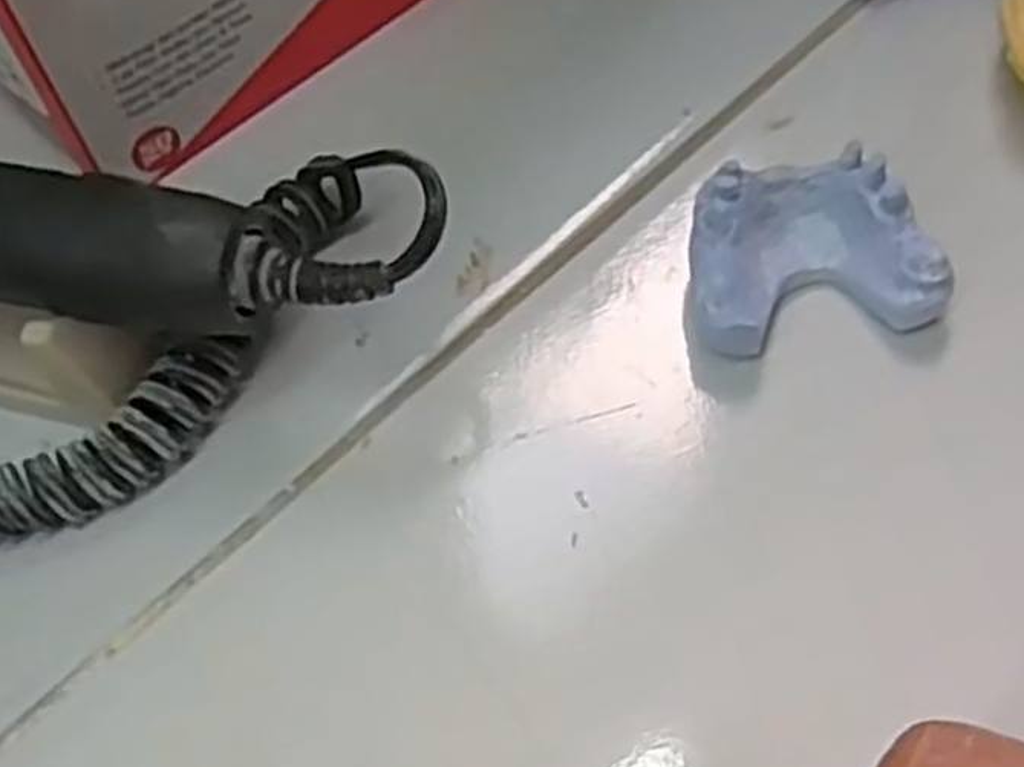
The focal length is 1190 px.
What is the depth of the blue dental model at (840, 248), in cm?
27.4
